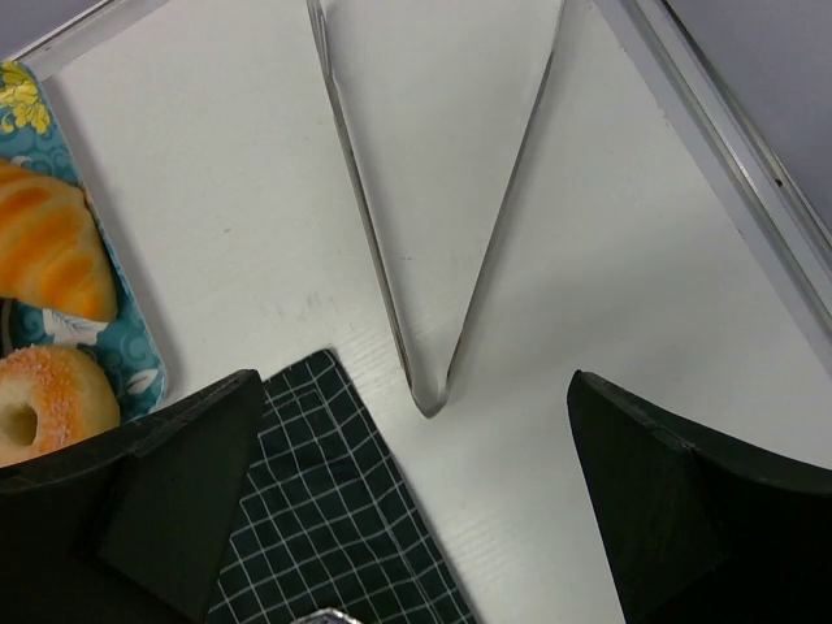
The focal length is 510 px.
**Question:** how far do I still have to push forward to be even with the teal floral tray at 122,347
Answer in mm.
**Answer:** 117 millimeters.

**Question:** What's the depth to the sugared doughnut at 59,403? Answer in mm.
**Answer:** 293 millimeters.

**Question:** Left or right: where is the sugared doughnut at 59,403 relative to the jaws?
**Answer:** Left.

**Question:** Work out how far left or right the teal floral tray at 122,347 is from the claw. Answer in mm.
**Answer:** Left 191 millimeters.

